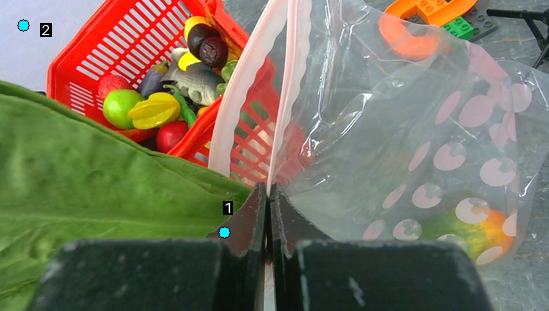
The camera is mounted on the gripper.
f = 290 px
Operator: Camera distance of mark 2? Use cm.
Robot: Its depth is about 60.9 cm.
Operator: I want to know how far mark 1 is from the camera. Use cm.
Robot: 8.4 cm.
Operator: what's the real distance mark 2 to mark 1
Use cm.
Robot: Around 80.0 cm, point to point.
